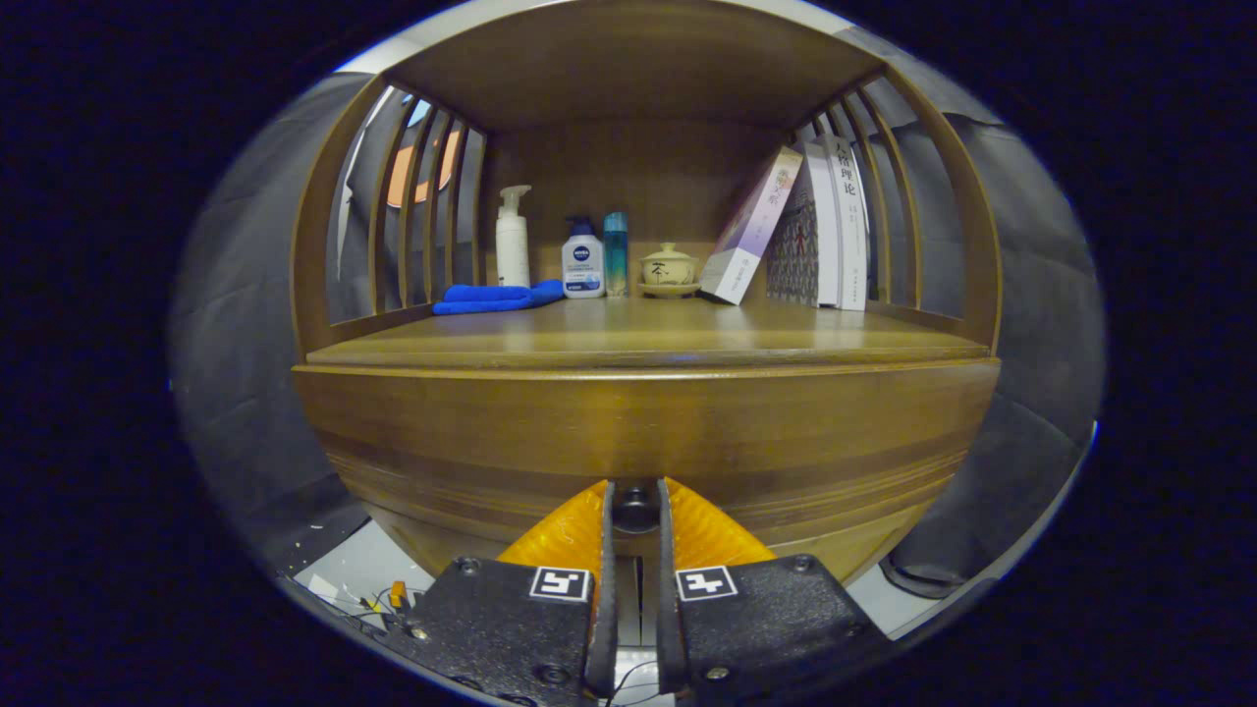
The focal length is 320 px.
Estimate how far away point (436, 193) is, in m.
0.299
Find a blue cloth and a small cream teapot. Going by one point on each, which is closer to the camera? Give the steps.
Blue cloth: at (468, 298), depth ≈ 33.6 cm
Small cream teapot: at (670, 268), depth ≈ 38.5 cm
Comparison: 33.6 < 38.5
Closer to the camera: blue cloth
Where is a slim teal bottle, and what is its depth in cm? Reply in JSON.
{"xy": [613, 224], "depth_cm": 40.4}
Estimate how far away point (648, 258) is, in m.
0.387
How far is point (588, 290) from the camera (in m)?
0.440
